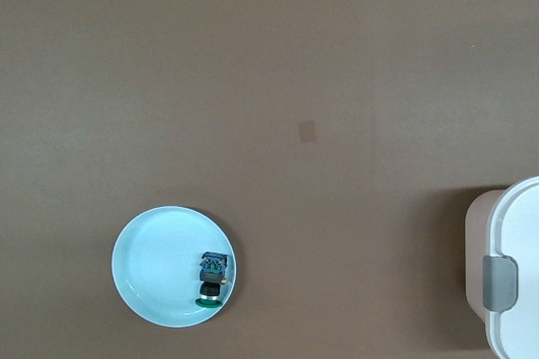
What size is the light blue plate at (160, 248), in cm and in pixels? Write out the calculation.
Actual span ≈ 18.4 cm
Edges: (129, 222), (218, 311)
Span in the image = √((218 − 129)² + (311 − 222)²) = 126 px
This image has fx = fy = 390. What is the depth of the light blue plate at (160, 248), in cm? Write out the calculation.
Depth = focal length × actual span / span in the image = 390 × 18.4 / 126 = 57.0 cm
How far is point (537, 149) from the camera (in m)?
0.579
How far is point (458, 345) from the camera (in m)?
0.621
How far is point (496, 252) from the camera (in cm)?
44.4
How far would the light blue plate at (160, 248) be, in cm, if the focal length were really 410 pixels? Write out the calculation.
Depth = focal length × actual span / span in the image = 410 × 18.4 / 126 = 59.9 cm
